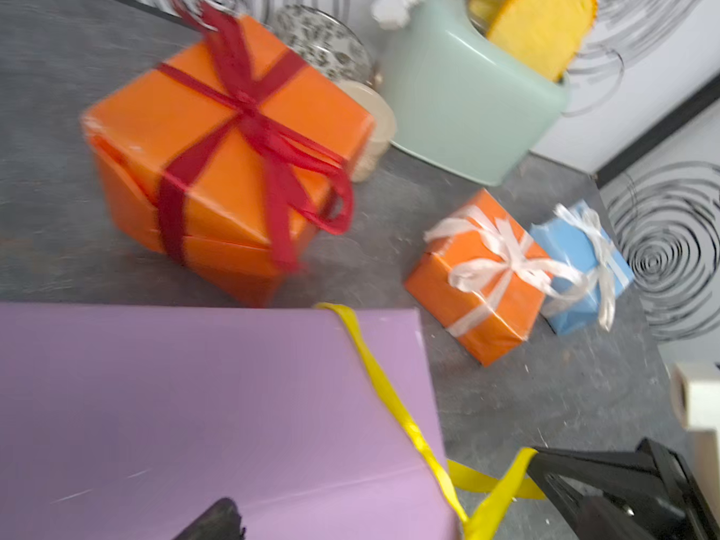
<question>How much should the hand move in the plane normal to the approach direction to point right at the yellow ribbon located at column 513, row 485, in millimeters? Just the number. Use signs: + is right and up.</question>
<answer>+69, -116</answer>
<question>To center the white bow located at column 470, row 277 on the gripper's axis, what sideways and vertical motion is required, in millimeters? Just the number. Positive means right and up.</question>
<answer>+64, -52</answer>
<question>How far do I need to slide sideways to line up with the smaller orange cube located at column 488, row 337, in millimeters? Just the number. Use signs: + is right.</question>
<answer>+89</answer>
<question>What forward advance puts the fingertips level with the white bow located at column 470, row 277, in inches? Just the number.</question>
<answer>10.8</answer>
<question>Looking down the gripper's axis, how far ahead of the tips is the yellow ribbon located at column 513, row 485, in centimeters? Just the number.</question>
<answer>9.9</answer>
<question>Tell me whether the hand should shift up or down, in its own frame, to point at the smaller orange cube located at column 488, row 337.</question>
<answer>down</answer>
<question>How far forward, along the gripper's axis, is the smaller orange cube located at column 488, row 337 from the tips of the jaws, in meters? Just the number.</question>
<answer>0.276</answer>
